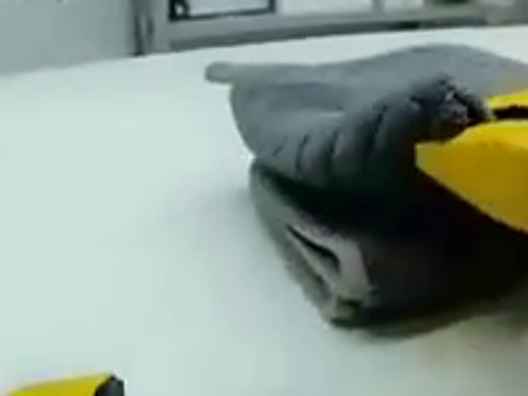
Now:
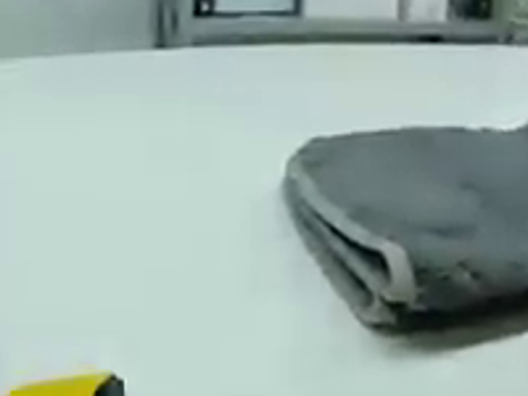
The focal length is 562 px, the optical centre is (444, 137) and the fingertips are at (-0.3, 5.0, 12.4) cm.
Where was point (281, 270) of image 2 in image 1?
[252, 273]
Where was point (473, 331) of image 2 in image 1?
[438, 325]
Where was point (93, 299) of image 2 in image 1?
[75, 310]
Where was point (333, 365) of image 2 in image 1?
[303, 363]
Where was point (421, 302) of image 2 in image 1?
[374, 299]
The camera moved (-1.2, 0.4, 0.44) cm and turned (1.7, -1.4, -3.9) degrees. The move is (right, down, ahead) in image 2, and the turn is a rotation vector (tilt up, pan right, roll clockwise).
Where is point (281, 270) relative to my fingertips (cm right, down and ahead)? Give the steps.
Match in image 1: (252, 273)
Lens distortion: too large to triangulate
Depth by eye ≈ 21.5 cm
Right of the camera ≈ -6.6 cm
Down from the camera ≈ 5.4 cm
Offset = (right, down, depth) - fingertips = (-6.6, 5.4, 21.5) - (-0.3, 5.0, 12.4) = (-6.3, 0.4, 9.1) cm
Between the fingers? no
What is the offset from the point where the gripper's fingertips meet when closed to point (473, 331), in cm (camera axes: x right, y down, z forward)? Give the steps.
Match in image 1: (438, 325)
Lens distortion: too large to triangulate
Depth by eye ≈ 18.7 cm
Right of the camera ≈ 1.0 cm
Down from the camera ≈ 6.7 cm
Offset = (right, down, depth) - fingertips = (1.0, 6.7, 18.7) - (-0.3, 5.0, 12.4) = (1.3, 1.7, 6.3) cm
Between the fingers? no
